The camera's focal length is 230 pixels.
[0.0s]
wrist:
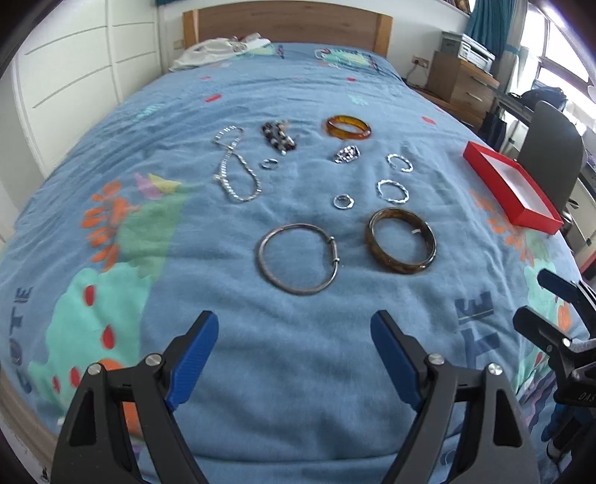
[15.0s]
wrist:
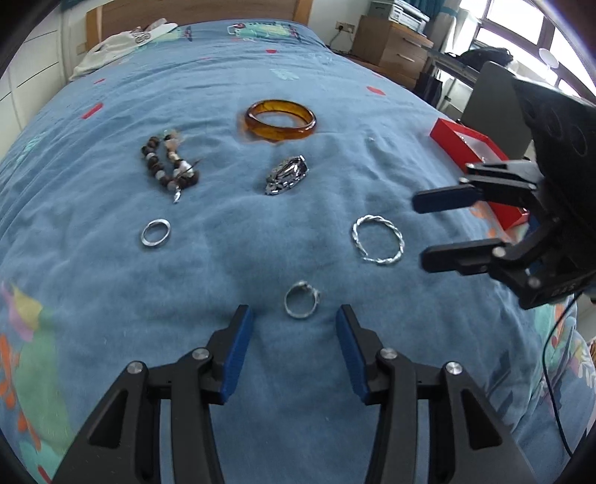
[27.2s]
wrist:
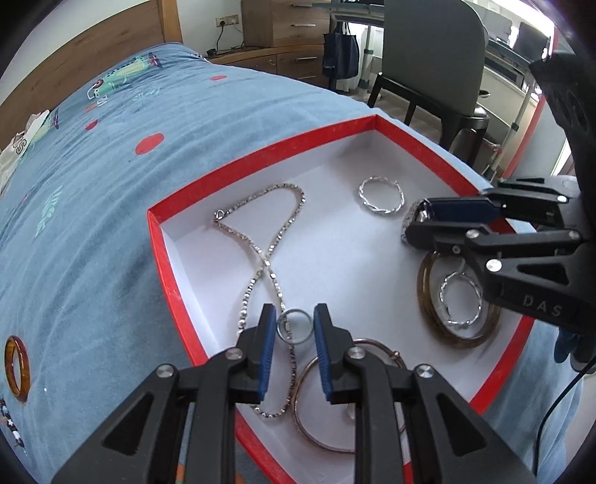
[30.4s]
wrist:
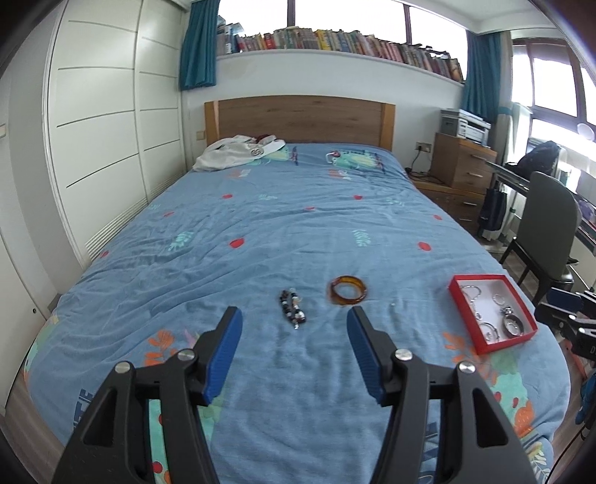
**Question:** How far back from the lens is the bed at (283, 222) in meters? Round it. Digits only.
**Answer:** 0.70

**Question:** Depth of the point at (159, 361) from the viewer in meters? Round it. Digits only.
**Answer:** 0.31

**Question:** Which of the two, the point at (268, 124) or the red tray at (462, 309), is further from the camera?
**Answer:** point at (268, 124)

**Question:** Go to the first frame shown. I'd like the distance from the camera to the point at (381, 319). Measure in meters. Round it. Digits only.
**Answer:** 0.10

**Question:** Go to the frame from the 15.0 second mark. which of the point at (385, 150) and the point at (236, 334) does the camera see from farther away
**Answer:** point at (385, 150)

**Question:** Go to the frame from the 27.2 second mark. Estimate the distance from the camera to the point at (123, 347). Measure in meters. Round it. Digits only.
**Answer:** 0.11

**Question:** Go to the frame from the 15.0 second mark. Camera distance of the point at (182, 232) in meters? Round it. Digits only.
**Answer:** 0.13

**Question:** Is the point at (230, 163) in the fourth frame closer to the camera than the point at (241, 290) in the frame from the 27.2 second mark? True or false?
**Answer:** false

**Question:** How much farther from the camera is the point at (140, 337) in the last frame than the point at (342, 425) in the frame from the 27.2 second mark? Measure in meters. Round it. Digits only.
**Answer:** 0.25

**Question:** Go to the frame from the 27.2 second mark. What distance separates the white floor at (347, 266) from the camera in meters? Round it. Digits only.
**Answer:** 0.14

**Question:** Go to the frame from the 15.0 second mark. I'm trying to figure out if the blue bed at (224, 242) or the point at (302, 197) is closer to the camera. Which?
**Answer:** blue bed at (224, 242)

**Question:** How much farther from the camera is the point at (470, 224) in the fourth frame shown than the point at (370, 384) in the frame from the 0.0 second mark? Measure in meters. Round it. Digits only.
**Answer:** 1.50

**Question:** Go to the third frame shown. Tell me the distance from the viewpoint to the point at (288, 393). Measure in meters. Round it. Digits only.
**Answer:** 0.10

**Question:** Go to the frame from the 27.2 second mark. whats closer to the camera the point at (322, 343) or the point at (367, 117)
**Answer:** point at (322, 343)

